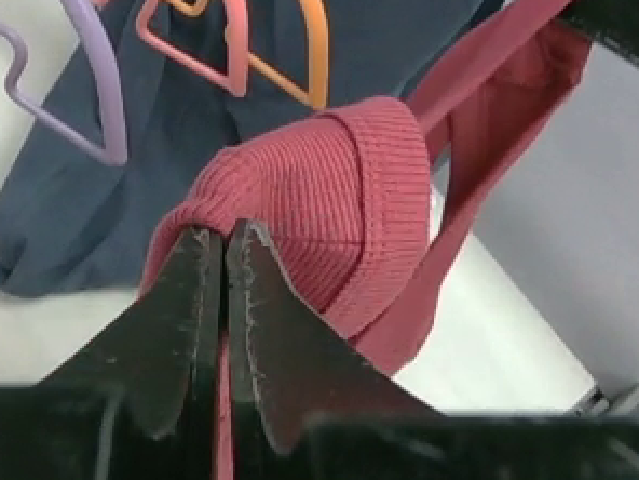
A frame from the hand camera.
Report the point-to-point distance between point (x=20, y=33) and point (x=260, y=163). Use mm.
727 mm
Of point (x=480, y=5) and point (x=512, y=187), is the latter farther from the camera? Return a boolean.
true
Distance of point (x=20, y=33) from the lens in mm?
800 mm
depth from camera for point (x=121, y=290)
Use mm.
707 mm
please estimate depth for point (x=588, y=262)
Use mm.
924 mm
